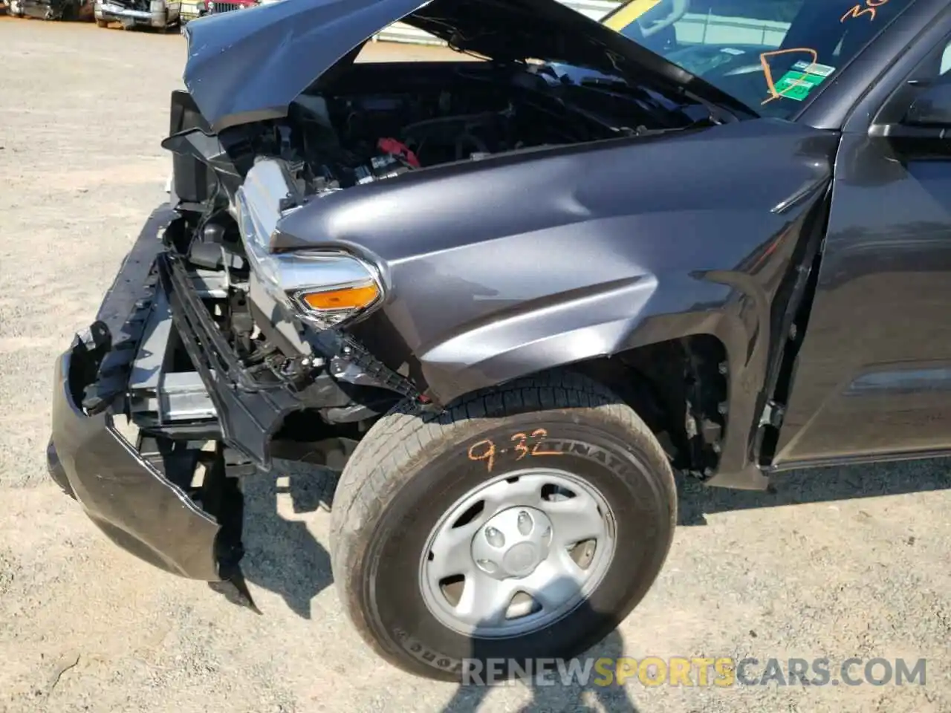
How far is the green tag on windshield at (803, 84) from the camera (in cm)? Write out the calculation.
Opposite edges: (777, 92), (831, 68)
Actual size ≈ 17.3 cm
Size in the image = √((831 - 777)² + (92 - 68)²) = 59 px
Focal length ≈ 790 px
Depth = focal length × actual size / size in the image = 790 × 17.3 / 59 = 231.6 cm
